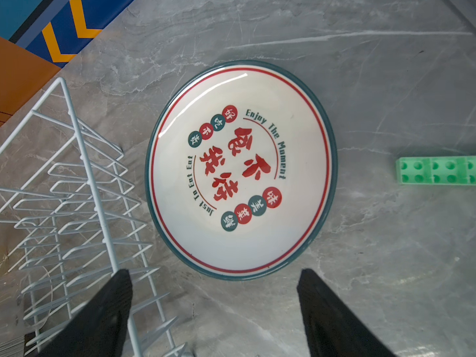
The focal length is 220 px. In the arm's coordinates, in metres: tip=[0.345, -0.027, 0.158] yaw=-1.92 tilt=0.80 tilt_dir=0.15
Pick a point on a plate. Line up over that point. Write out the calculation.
Plate: pixel (241, 160)
Spot straight below the gripper: (272, 241)
Offset right in the image: about -0.030 m
Offset up in the image: about 0.072 m
Image right, in the arm's axes = (cos(yaw), sin(yaw)) = (cos(-1.92), sin(-1.92)) = (-0.342, -0.940)
Image up, in the arm's axes = (-sin(yaw), cos(yaw)) = (0.940, -0.342)
Move = offset right * image right + offset up * image up = -0.030 * (-0.342, -0.940) + 0.072 * (0.940, -0.342) = (0.078, 0.004) m
New position = tip + move = (0.345, -0.027) + (0.078, 0.004) = (0.423, -0.023) m
Distance to move = sqrt(0.078^2 + 0.004^2) = 0.078 m
Lined up before the move (within 0.02 m)? 0.078 >= 0.02, so no
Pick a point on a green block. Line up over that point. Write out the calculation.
Green block: pixel (475, 170)
Spot straight below the gripper: (272, 241)
Offset right in the image: about 0.148 m
Offset up in the image: about 0.053 m
Image right, in the arm's axes = (cos(yaw), sin(yaw)) = (cos(-1.92), sin(-1.92)) = (-0.342, -0.940)
Image up, in the arm's axes = (-sin(yaw), cos(yaw)) = (0.940, -0.342)
Move = offset right * image right + offset up * image up = 0.148 * (-0.342, -0.940) + 0.053 * (0.940, -0.342) = (-0.001, -0.157) m
New position = tip + move = (0.345, -0.027) + (-0.001, -0.157) = (0.344, -0.184) m
Distance to move = sqrt((-0.001)^2 + (-0.157)^2) = 0.157 m
Lined up before the move (within 0.02 m)? 0.157 >= 0.02, so no
